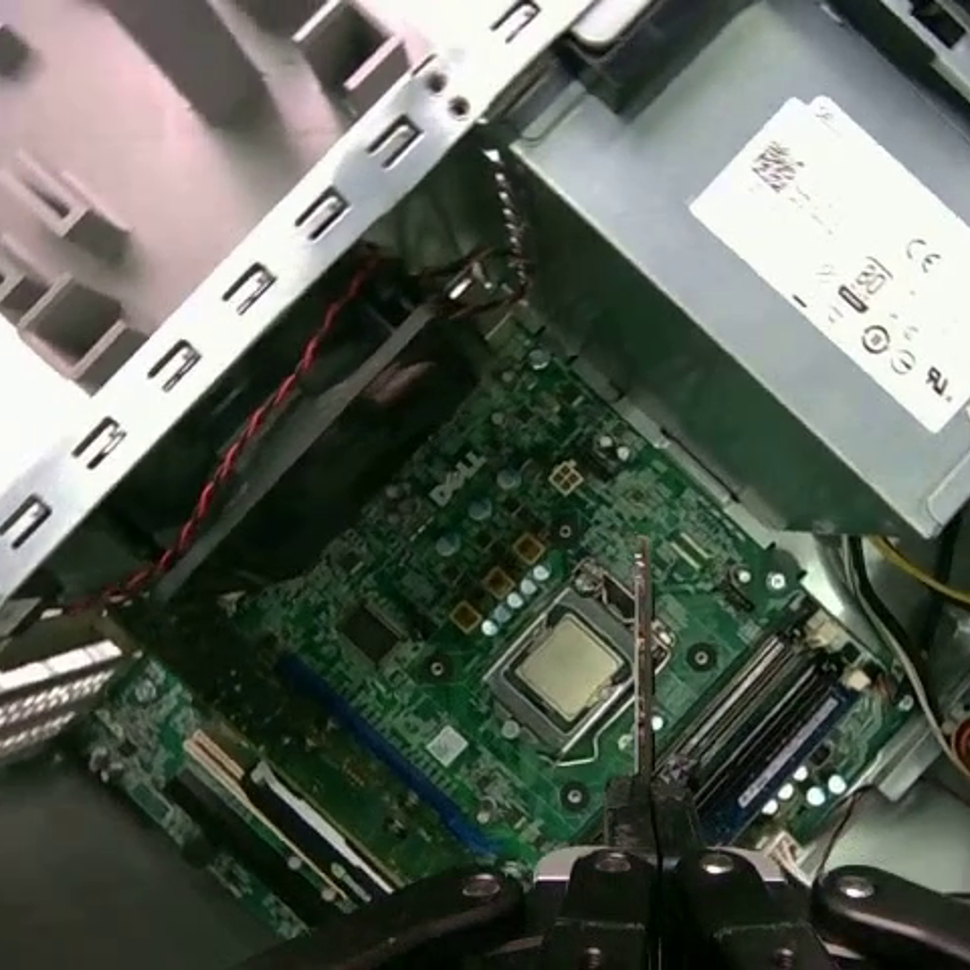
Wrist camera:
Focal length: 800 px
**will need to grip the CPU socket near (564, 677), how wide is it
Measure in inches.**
2.2 in

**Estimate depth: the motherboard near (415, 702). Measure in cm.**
32.0 cm

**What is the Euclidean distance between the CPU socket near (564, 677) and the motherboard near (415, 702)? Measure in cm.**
6.1 cm

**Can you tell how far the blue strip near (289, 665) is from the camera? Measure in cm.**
31.4 cm

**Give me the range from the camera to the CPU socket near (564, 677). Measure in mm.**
317 mm

